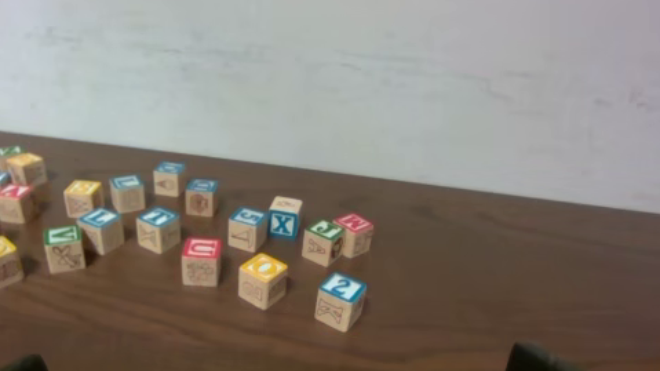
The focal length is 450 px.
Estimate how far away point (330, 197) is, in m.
0.55
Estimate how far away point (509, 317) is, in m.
0.38
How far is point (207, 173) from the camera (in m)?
0.59
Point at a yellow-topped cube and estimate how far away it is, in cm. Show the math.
Pixel: (262, 271)
Endpoints: (260, 307), (265, 254)
Apparent size = sqrt((265 - 260)**2 + (307 - 254)**2) = 53 px
Physical size ~ 4.4 cm
Depth = focal length * physical size / apparent size = 450 * 4.4 / 53 = 37.4 cm
